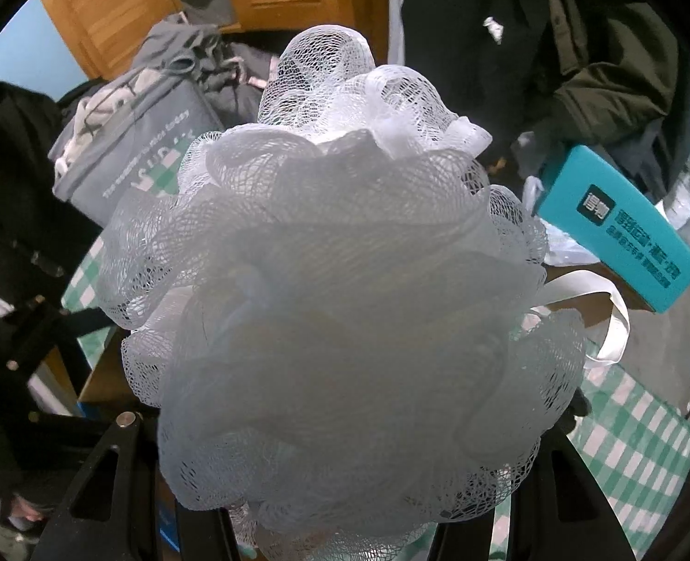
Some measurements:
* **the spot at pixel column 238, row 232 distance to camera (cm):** 6.0
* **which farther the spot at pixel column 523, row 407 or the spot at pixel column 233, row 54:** spot at pixel column 233, row 54
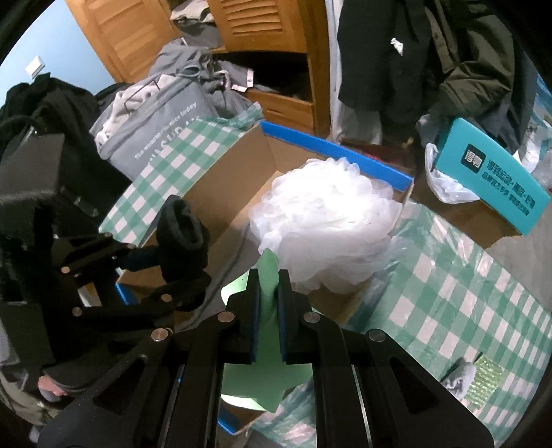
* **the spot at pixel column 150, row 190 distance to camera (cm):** 43.9
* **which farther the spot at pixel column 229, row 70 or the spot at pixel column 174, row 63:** spot at pixel column 229, row 70
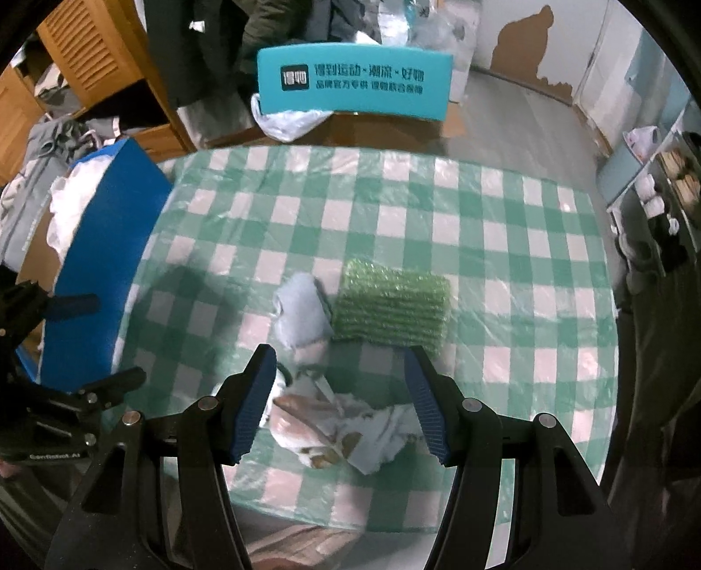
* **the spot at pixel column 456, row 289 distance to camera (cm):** 25.8
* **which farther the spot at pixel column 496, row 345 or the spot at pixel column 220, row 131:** spot at pixel column 220, row 131
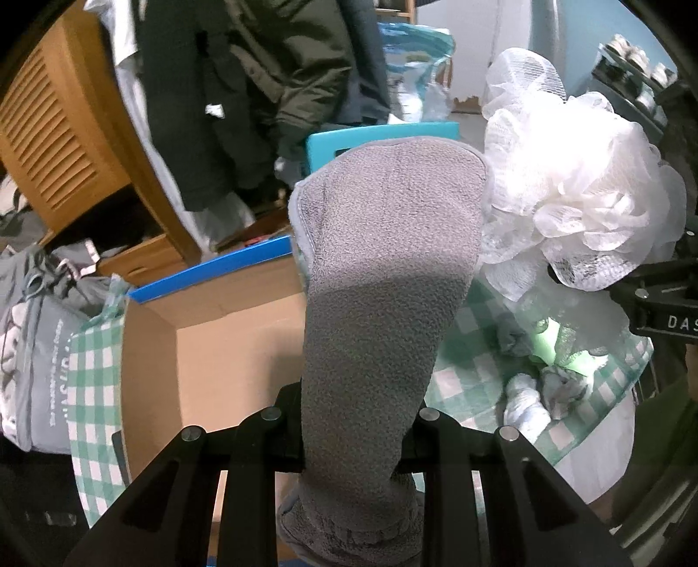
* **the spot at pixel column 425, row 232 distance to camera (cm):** 6.8
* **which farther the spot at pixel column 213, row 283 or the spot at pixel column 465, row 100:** spot at pixel column 465, row 100
